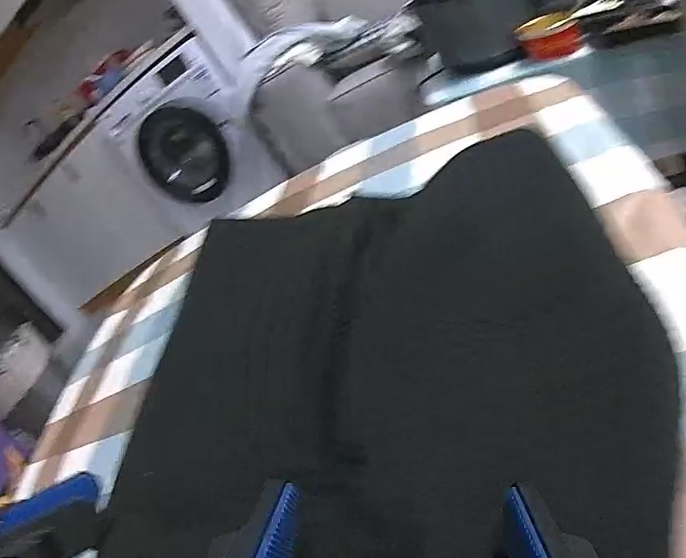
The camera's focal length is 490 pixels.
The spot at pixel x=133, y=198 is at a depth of 238.9 centimetres.
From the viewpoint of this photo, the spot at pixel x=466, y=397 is 18.3 centimetres away.
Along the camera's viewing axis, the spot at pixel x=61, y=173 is 235.8 centimetres out.
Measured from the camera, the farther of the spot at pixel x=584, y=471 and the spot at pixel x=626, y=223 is the spot at pixel x=626, y=223.
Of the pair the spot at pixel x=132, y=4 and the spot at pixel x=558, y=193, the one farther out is the spot at pixel x=132, y=4.
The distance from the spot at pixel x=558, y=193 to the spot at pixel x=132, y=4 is 259.2 centimetres.
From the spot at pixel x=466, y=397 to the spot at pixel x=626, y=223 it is 15.1 centimetres.
